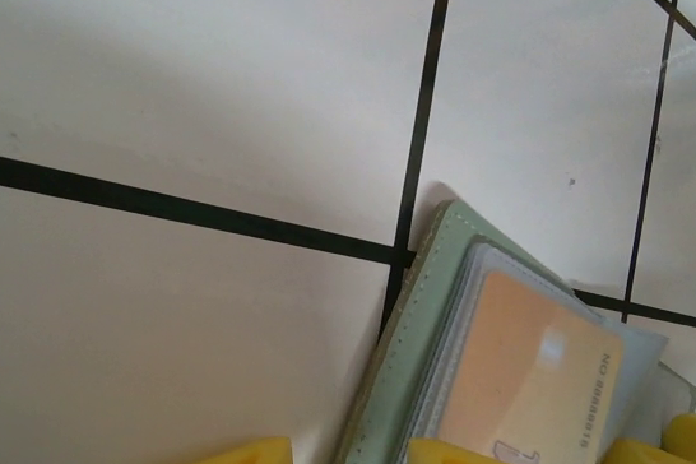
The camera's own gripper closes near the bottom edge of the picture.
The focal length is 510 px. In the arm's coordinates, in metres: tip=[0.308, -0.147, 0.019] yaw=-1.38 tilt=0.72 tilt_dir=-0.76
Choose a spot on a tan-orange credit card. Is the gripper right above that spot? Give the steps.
Tan-orange credit card: at (527, 374)
Going straight down, the gripper lands at: (320, 442)
Error right in the picture ≈ 0.049 m
Error up in the picture ≈ 0.010 m
Picture right, in the arm's axes = (cos(yaw), sin(yaw)) = (cos(-1.38), sin(-1.38)) = (0.190, -0.982)
Picture up, in the arm's axes = (-sin(yaw), cos(yaw)) = (0.982, 0.190)
Move = error right * picture right + error up * picture up = 0.049 * (0.190, -0.982) + 0.010 * (0.982, 0.190) = (0.019, -0.046) m
Goal = tip + move = (0.308, -0.147) + (0.019, -0.046) = (0.327, -0.193) m
Length of the move = sqrt(0.019^2 + (-0.046)^2) = 0.050 m
Lined up (within 0.02 m)? 0.050 >= 0.02, so no
